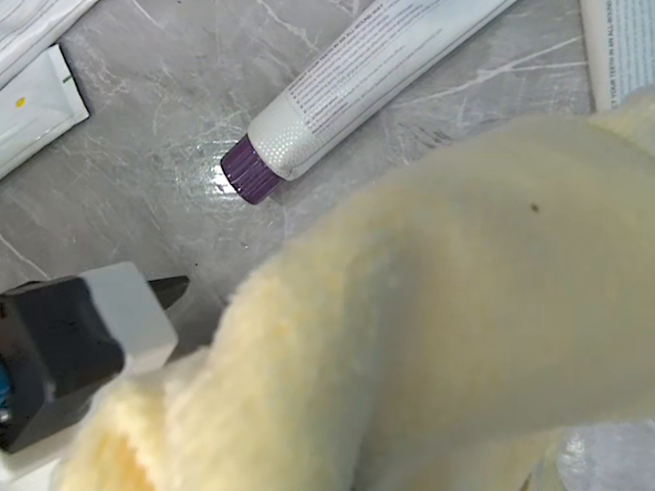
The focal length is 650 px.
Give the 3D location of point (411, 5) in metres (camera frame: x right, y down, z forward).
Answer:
(0.036, -0.098, 0.272)

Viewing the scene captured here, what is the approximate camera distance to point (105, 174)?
1.164ft

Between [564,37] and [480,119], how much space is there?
4.7cm

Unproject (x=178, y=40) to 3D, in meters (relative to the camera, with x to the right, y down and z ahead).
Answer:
(-0.080, -0.103, 0.336)

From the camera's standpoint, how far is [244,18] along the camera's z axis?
322 mm

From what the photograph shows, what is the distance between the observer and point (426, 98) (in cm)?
29.1

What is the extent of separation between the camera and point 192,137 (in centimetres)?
33.5

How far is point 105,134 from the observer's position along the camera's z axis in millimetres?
355

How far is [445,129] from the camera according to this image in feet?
0.947

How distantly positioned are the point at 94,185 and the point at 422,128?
0.185m

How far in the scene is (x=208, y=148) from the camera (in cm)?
33.1

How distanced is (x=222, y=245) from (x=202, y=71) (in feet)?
0.280

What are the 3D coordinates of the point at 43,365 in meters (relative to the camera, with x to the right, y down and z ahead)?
(-0.076, 0.029, 0.179)

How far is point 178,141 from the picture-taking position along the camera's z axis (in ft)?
1.108

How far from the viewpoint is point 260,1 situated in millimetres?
319

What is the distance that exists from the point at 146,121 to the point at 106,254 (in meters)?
0.071

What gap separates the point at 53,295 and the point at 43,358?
0.058 ft
